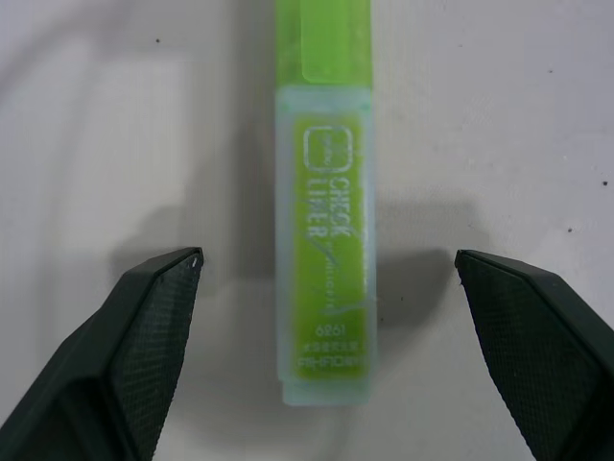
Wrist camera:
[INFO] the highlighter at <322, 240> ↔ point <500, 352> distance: 4.6 cm
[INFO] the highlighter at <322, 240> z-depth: 8.1 cm
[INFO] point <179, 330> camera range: 8.5 cm
